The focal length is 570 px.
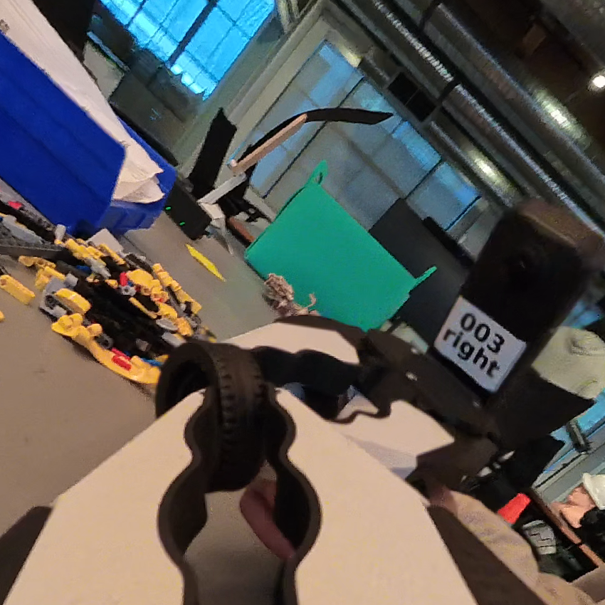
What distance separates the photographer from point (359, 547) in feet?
0.266

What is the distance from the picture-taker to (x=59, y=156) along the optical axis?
566 mm

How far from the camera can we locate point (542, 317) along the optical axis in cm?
25.8

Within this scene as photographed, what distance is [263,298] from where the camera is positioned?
1.308m

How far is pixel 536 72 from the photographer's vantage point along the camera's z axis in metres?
5.290

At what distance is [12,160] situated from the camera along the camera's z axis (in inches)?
22.50

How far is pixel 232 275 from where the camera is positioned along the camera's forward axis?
4.064 feet

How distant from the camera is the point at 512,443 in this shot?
132.6cm

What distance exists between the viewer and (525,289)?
26.0cm
